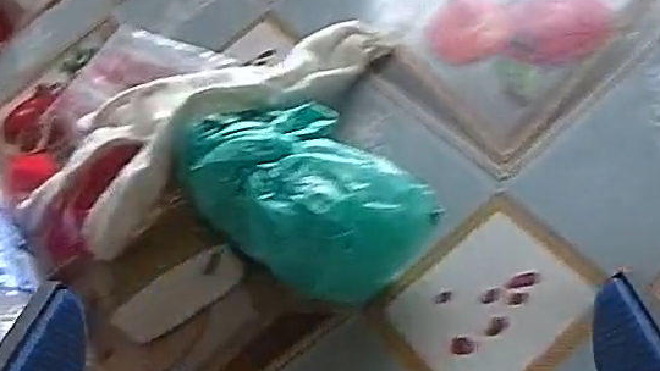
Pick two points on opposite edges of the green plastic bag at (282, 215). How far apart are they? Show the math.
Real size: about 5.1 cm
Edges: (250, 256), (341, 143)
Size in the image = sqrt((341 - 250)^2 + (256 - 143)^2) = 145 px
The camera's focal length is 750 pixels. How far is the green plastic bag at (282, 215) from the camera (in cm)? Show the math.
Distance = focal length * real size / size in the image = 750 * 5.1 / 145 = 26.4 cm
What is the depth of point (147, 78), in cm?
43.0
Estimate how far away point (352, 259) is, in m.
0.243
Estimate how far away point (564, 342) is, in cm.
22.0
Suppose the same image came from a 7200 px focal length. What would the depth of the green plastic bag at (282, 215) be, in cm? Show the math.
Distance = focal length * real size / size in the image = 7200 * 5.1 / 145 = 253.2 cm
